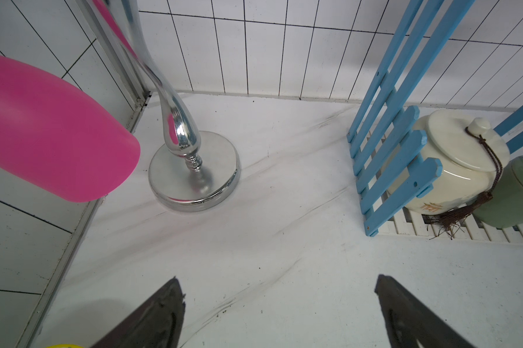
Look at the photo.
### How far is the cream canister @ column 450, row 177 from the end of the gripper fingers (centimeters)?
24.9 centimeters.

